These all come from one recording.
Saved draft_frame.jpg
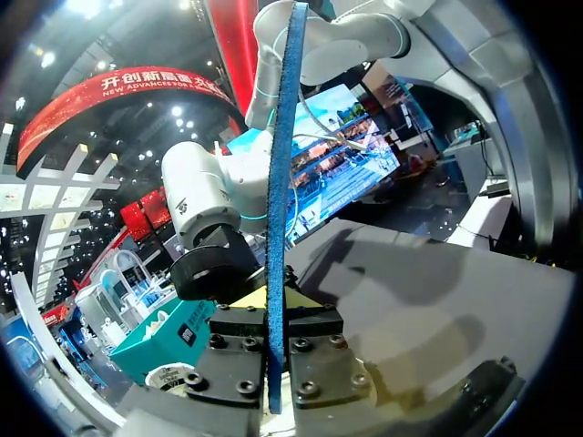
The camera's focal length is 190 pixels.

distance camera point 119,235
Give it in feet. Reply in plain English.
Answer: The camera is separated from point 119,235 by 16.2 feet.
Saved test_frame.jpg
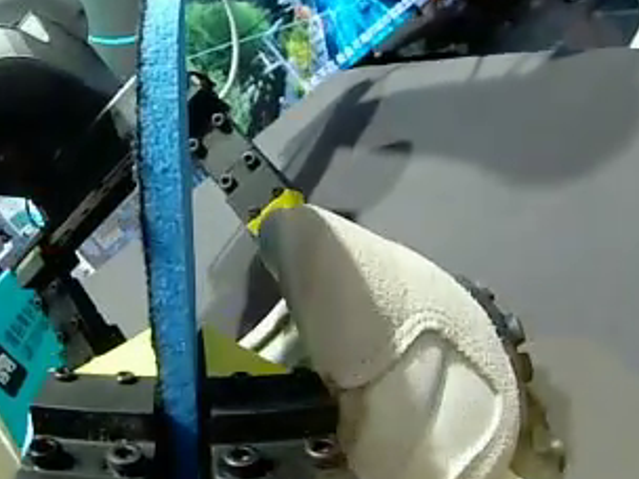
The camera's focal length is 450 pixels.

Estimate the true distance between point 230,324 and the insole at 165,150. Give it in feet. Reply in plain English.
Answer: The direct distance between point 230,324 and the insole at 165,150 works out to 1.0 feet.
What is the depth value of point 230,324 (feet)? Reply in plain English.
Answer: Relative to the camera, point 230,324 sits at a depth of 1.2 feet.
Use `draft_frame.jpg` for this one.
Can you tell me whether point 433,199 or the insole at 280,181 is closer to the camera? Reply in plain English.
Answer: From the camera's viewpoint, the closer of point 433,199 and the insole at 280,181 is the insole at 280,181.
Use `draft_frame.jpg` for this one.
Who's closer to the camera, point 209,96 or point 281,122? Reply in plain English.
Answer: Between point 209,96 and point 281,122, the one closer to the camera is point 281,122.
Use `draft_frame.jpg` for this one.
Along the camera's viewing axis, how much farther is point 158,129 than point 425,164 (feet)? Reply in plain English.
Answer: From the viewpoint, point 158,129 is farther than point 425,164 by approximately 5.2 feet.
